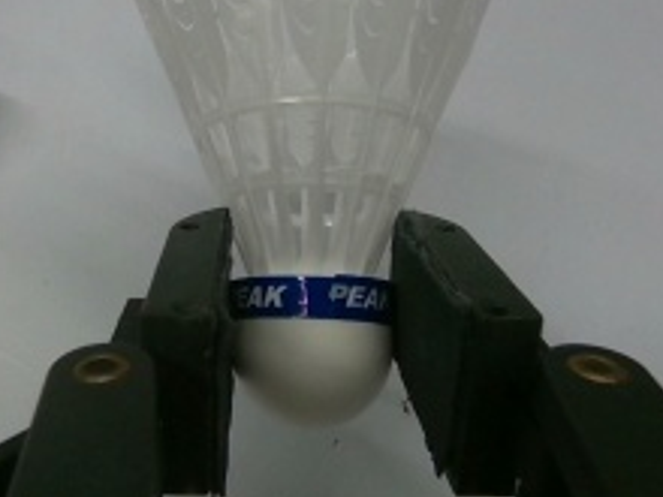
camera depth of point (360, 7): 7.8 cm
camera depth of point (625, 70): 18.9 cm
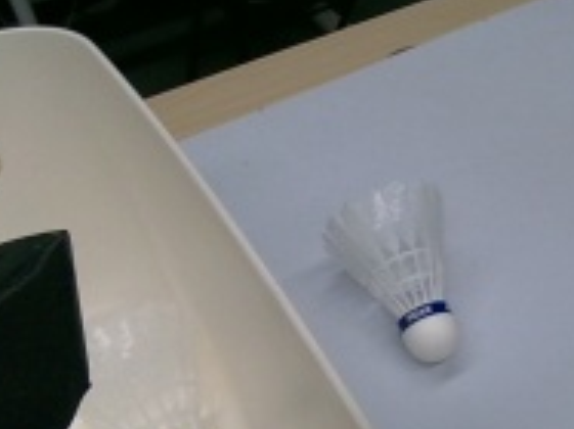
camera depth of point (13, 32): 26.3 cm
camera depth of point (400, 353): 30.9 cm
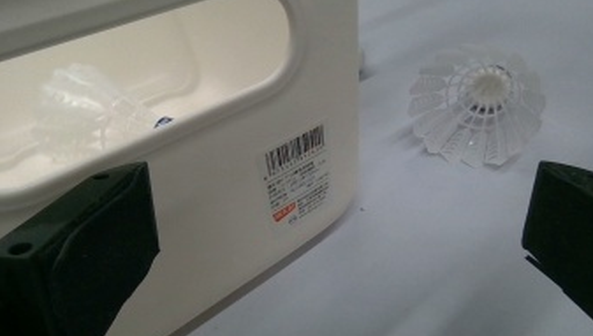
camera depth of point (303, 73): 12.2 cm
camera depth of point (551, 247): 8.0 cm
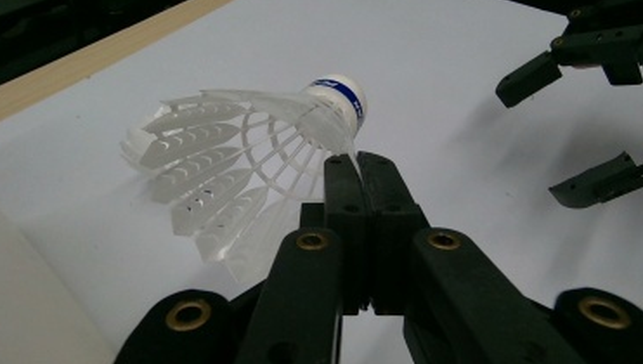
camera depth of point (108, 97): 35.2 cm
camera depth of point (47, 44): 163.3 cm
